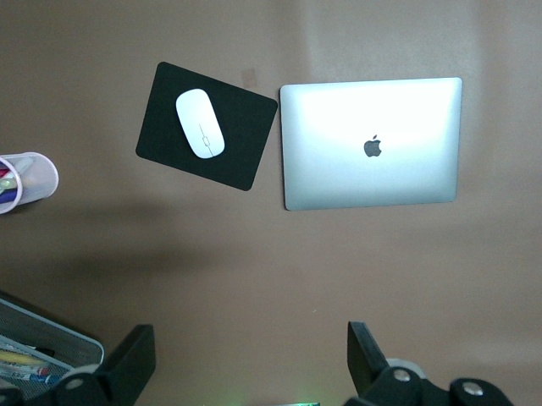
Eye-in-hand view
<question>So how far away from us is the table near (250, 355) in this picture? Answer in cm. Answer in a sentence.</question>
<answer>Along the camera's viewing axis, the table near (250, 355) is 63.9 centimetres out.</answer>
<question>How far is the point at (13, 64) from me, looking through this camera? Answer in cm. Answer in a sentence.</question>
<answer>As far as I can tell, the point at (13, 64) is 52.4 centimetres from the camera.</answer>
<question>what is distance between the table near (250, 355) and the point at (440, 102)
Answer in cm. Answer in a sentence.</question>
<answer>Measured in 3D, the distance from the table near (250, 355) to the point at (440, 102) is 57.5 centimetres.</answer>
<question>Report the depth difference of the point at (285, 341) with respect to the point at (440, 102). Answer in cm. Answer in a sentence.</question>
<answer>Depth-wise, the point at (285, 341) exceeds the point at (440, 102) by 9.0 centimetres.</answer>
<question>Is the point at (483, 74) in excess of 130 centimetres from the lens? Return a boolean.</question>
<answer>False</answer>
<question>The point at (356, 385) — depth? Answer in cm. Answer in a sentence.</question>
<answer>The camera sees the point at (356, 385) at a depth of 13.2 centimetres.</answer>
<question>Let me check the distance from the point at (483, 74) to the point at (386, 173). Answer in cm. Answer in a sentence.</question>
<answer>The Euclidean distance from the point at (483, 74) to the point at (386, 173) measures 22.6 centimetres.</answer>
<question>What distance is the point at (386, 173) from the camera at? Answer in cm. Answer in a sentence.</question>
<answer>The z-distance from the camera to the point at (386, 173) is 56.6 centimetres.</answer>
